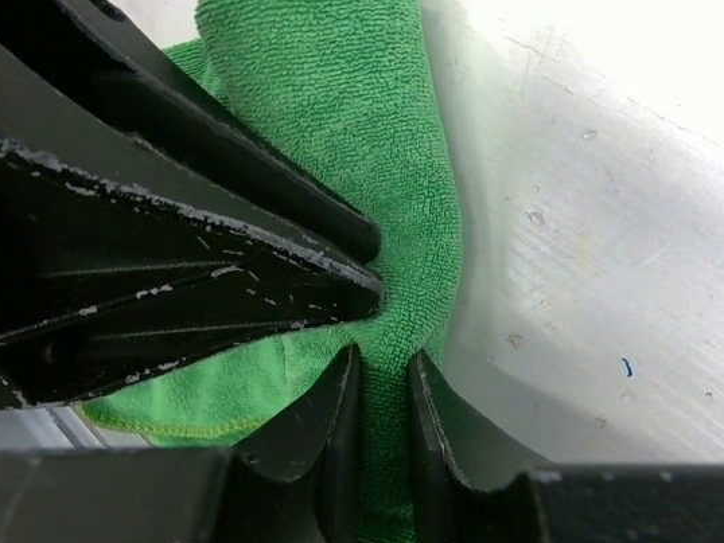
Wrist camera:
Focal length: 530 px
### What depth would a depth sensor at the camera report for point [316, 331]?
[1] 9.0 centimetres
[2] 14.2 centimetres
2

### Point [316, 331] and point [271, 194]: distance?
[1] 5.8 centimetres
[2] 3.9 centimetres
2

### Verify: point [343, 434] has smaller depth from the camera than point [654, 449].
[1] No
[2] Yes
2

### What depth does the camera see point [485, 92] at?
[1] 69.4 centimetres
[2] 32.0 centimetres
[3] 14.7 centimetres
3

